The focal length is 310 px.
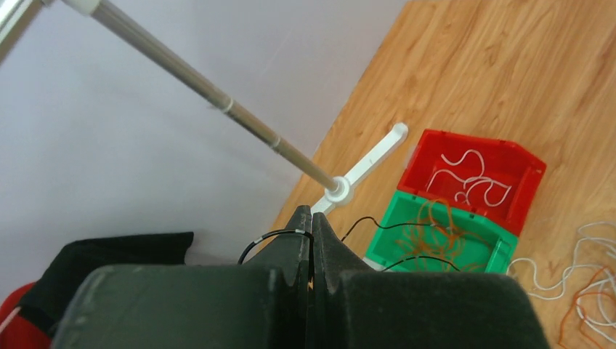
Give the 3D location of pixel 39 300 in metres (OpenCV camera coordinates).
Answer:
(-0.284, 0.127, 0.321)

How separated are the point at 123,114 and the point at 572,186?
66.5cm

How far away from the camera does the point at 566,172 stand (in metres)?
0.466

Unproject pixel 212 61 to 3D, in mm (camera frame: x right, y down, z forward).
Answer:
(-169, -194, 522)

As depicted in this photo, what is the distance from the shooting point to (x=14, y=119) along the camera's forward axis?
37.7cm

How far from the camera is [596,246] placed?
1.352ft

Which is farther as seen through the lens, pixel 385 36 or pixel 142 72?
pixel 385 36

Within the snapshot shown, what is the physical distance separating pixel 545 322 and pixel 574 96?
0.358 metres

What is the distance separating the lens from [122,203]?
0.492 metres

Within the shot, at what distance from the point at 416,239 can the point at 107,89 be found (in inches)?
20.63

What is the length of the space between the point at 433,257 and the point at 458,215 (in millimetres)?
98

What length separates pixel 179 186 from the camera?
1.803ft

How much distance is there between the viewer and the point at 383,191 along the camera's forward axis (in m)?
0.618

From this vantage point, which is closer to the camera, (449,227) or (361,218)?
(449,227)

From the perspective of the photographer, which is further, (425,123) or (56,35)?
(425,123)

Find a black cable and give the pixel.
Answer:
(280, 233)

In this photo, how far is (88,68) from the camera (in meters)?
0.410

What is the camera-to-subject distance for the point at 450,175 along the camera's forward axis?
55.5 cm
